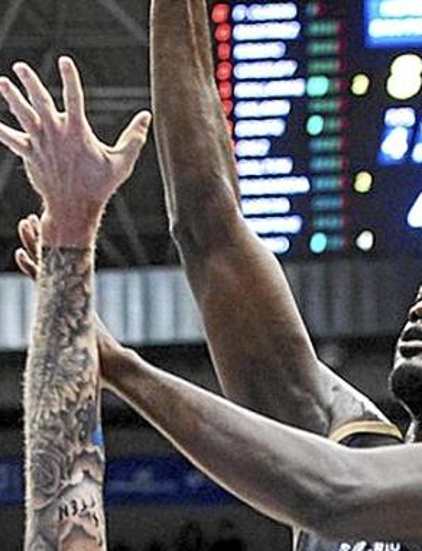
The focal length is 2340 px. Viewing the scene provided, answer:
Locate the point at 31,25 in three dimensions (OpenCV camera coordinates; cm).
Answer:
(-159, -221, 2072)

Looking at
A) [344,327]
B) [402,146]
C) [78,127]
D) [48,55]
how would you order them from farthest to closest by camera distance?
[48,55], [344,327], [402,146], [78,127]

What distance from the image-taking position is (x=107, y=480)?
2319 cm

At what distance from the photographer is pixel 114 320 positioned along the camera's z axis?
57.1ft

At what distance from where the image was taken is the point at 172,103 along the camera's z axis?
13.0ft

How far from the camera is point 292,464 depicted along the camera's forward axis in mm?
3283

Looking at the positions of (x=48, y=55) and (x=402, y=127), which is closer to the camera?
(x=402, y=127)

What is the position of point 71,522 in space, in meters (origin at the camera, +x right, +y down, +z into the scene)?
(-0.22, 0.38, 3.65)

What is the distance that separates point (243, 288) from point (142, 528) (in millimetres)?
20610

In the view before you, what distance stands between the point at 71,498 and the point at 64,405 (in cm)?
15

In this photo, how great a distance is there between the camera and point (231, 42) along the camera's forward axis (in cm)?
1290

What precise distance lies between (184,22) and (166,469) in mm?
20446

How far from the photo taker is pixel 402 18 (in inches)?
513

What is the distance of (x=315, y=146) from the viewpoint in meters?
12.8

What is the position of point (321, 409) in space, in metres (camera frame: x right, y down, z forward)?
(0.19, 0.23, 4.07)

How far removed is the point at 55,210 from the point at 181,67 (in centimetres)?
50

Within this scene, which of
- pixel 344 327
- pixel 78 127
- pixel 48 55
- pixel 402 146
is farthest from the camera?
pixel 48 55

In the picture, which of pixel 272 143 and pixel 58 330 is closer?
pixel 58 330

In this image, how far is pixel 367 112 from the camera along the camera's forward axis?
42.3 ft

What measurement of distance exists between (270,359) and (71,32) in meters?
17.0

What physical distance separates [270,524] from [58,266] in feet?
70.8

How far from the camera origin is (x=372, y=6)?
1300 centimetres

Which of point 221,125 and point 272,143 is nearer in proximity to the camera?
point 221,125
